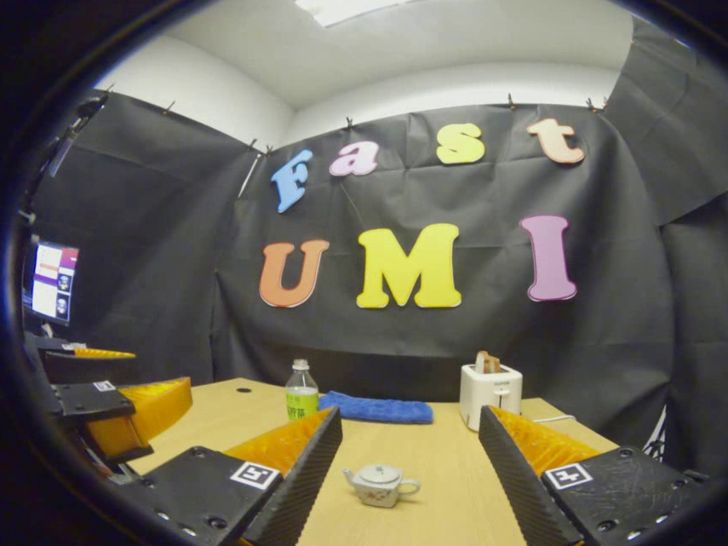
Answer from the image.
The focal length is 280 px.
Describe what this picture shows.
A wide-angle view past black and orange gripper fingers shows a table with a teapot, a bottle, a blue cloth and a white toaster, in front of a black backdrop with colourful letters.
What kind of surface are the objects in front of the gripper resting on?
They are resting on a light wooden tabletop.
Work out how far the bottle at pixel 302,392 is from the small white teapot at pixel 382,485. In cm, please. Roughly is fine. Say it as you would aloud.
Twenty-five centimetres
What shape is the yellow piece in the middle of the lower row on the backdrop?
It is shaped like a capital letter M.
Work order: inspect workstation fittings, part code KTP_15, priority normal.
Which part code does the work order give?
KTP_15
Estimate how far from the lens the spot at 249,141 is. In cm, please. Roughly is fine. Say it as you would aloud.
One hundred seventy-five centimetres
